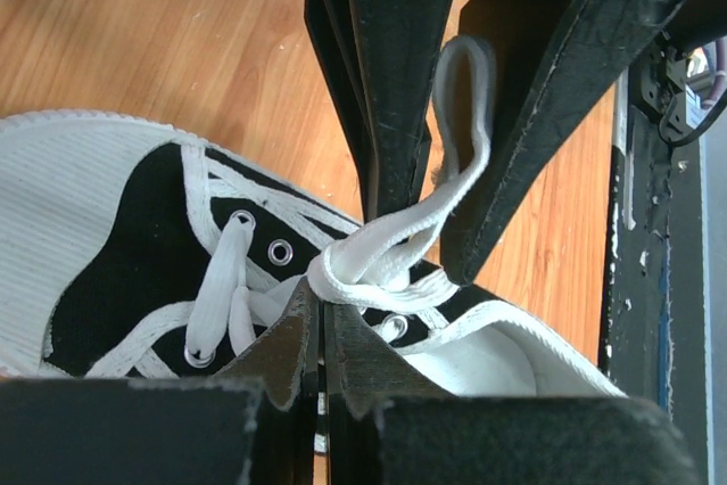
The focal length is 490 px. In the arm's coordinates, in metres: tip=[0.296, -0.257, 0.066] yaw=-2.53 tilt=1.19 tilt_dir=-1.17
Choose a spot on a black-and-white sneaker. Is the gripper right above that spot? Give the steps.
Black-and-white sneaker: pixel (106, 251)
Spot straight below the gripper: (322, 287)
Offset right in the image ≈ -0.059 m
Offset up in the image ≈ 0.008 m
Image right, in the arm's axes = (cos(yaw), sin(yaw)) = (cos(-2.53), sin(-2.53)) = (-0.819, -0.574)
Image up, in the arm's axes = (-sin(yaw), cos(yaw)) = (0.574, -0.819)
Move = offset right × image right + offset up × image up = -0.059 × (-0.819, -0.574) + 0.008 × (0.574, -0.819) = (0.053, 0.027) m
New position = tip + move = (0.296, -0.257) + (0.053, 0.027) = (0.349, -0.230) m
Distance to move = √(0.053² + 0.027²) = 0.059 m
Lined up (within 0.02 m)? 0.059 ≥ 0.02, so no
